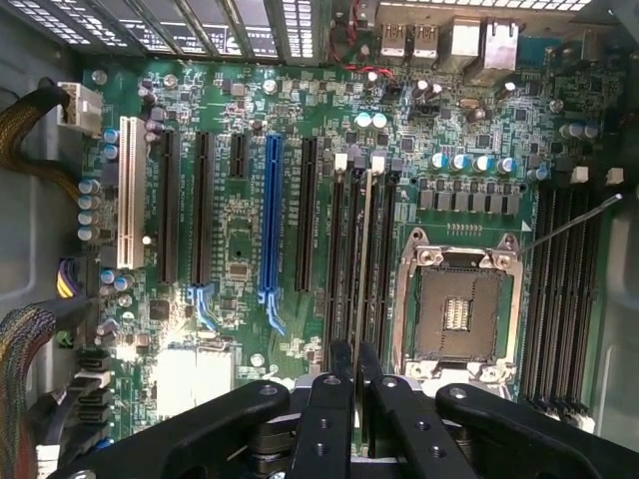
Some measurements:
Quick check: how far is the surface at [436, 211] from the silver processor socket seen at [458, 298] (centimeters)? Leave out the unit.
5.5
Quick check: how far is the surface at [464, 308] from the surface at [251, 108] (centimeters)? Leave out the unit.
17.5
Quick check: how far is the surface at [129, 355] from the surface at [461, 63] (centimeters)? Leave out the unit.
25.8
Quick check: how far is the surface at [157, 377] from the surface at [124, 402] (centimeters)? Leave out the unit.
3.1
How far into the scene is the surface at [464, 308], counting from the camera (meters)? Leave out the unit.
0.239
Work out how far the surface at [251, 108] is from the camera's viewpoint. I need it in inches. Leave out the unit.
9.0
